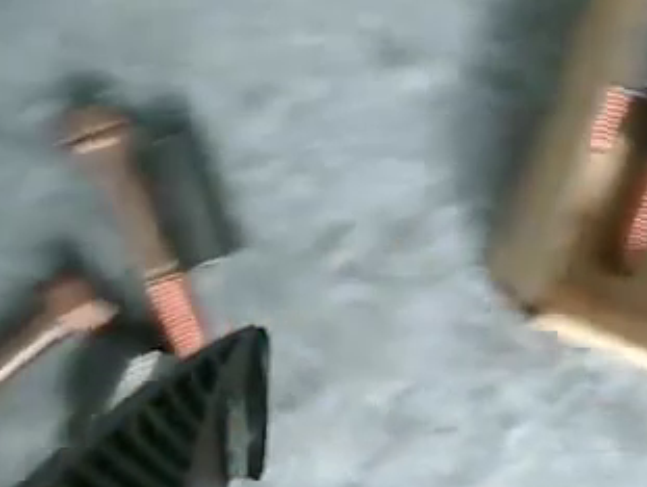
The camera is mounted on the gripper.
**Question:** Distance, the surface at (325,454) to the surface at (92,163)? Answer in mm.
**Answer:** around 103 millimetres

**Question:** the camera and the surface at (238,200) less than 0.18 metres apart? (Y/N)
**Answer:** N

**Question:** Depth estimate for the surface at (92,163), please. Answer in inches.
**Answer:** around 10.0 inches

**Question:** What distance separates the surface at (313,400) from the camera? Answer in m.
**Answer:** around 0.266 metres

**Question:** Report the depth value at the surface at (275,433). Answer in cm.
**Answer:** around 26.7 centimetres

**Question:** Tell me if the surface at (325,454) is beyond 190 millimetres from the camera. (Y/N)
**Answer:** Y

